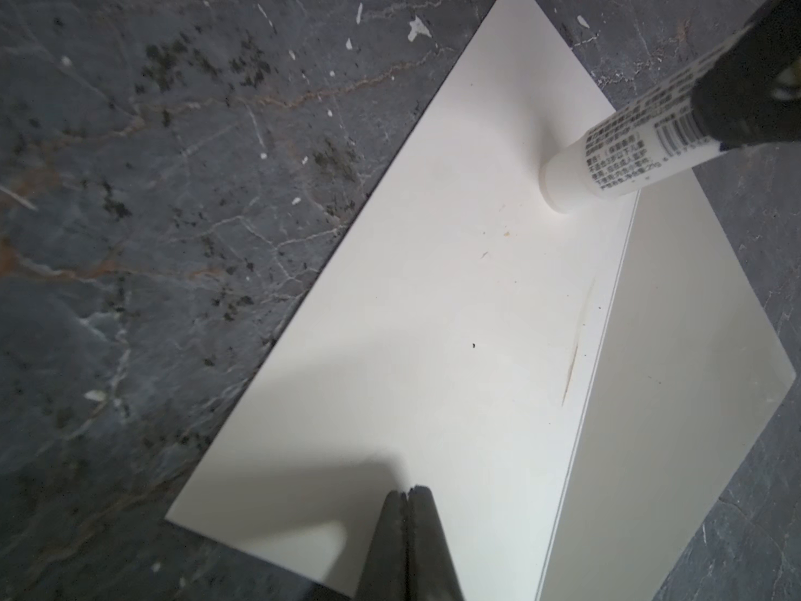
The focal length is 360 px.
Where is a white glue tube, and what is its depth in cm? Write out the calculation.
Location: (652, 141)
Opposite edges: (633, 101), (678, 171)
Size in the image = √((678 - 633)² + (171 - 101)²) = 83 px
Real size ≈ 2.4 cm
Depth = focal length · real size / size in the image = 360 · 2.4 / 83 = 10.4 cm
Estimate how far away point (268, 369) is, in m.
0.088
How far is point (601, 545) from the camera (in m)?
0.133
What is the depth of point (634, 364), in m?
0.159
